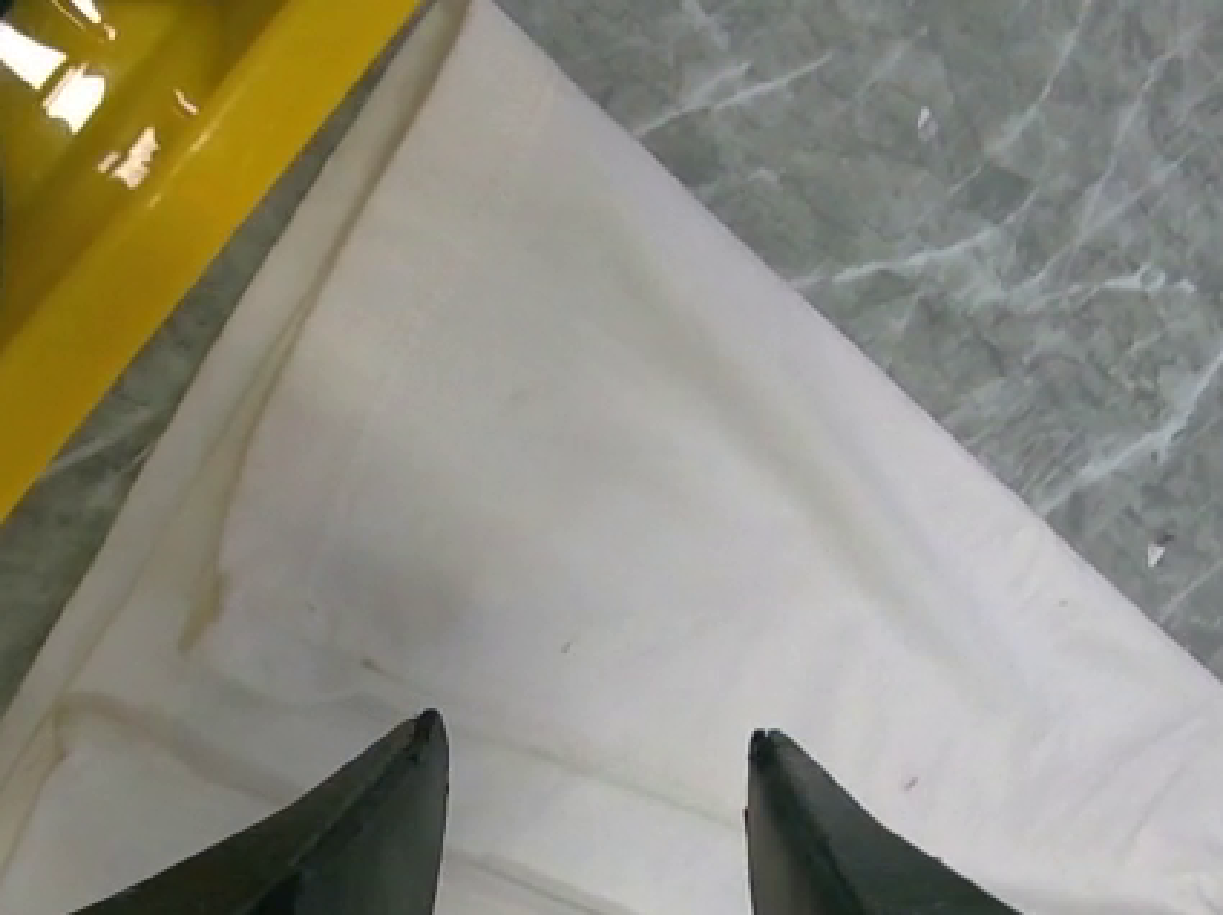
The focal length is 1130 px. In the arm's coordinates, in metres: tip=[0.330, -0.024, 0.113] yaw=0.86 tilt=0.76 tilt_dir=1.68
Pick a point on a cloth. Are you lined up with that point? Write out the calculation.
Cloth: at (519, 464)
Where the gripper would land, going straight down: (347, 557)
Gap right in the image ≈ 0.039 m
Gap up in the image ≈ 0.015 m
Image right, in the arm's axes = (cos(yaw), sin(yaw)) = (cos(0.86), sin(0.86)) = (0.652, 0.758)
Image up, in the arm's axes = (-sin(yaw), cos(yaw)) = (-0.758, 0.652)
Move = gap right × image right + gap up × image up = 0.039 × (0.652, 0.758) + 0.015 × (-0.758, 0.652) = (0.014, 0.039) m
New position = tip + move = (0.330, -0.024) + (0.014, 0.039) = (0.344, 0.015) m
Length of the move = √(0.014² + 0.039²) = 0.041 m
Lined up (within 0.02 m)? 0.041 ≥ 0.02, so no
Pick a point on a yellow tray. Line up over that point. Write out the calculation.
Yellow tray: at (90, 113)
Where the gripper would land, going straight down: (347, 557)
Gap right in the image ≈ -0.037 m
Gap up in the image ≈ 0.081 m
Image right, in the arm's axes = (cos(yaw), sin(yaw)) = (cos(0.86), sin(0.86)) = (0.652, 0.758)
Image up, in the arm's axes = (-sin(yaw), cos(yaw)) = (-0.758, 0.652)
Move = gap right × image right + gap up × image up = -0.037 × (0.652, 0.758) + 0.081 × (-0.758, 0.652) = (-0.086, 0.025) m
New position = tip + move = (0.330, -0.024) + (-0.086, 0.025) = (0.244, 0.001) m
Length of the move = √((-0.086)² + 0.025²) = 0.090 m
Lined up before the move (within 0.02 m)? 0.090 ≥ 0.02, so no
